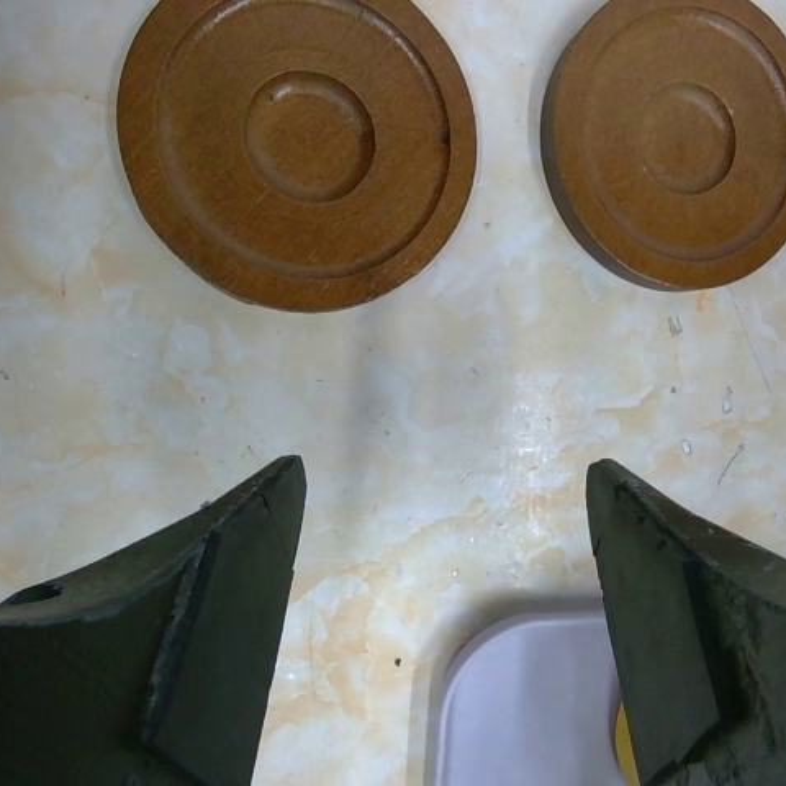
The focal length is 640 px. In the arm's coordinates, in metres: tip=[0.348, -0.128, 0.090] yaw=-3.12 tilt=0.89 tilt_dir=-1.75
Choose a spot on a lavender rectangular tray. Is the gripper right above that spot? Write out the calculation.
Lavender rectangular tray: pixel (524, 713)
Spot straight below the gripper: (399, 449)
Gap right in the picture ~ 0.047 m
Gap up in the picture ~ -0.100 m
Picture right, in the arm's axes = (cos(yaw), sin(yaw)) = (cos(-3.12), sin(-3.12)) = (-1.000, -0.022)
Picture up, in the arm's axes = (-sin(yaw), cos(yaw)) = (0.022, -1.000)
Move = gap right * picture right + gap up * picture up = 0.047 * (-1.000, -0.022) + (-0.100) * (0.022, -1.000) = (-0.049, 0.099) m
New position = tip + move = (0.348, -0.128) + (-0.049, 0.099) = (0.299, -0.029) m
Length of the move = sqrt((-0.049)**2 + 0.099**2) = 0.110 m
Lined up (within 0.02 m)? 0.110 >= 0.02, so no
